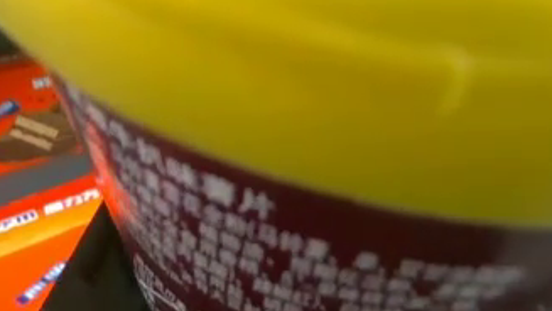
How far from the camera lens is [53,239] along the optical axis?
30.7 centimetres

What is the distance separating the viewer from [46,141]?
0.480 metres

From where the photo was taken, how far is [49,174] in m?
0.481

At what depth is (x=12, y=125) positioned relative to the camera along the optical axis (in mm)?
453

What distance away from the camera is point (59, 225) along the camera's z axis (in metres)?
0.310

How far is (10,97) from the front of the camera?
0.437 metres

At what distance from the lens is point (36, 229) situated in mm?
306
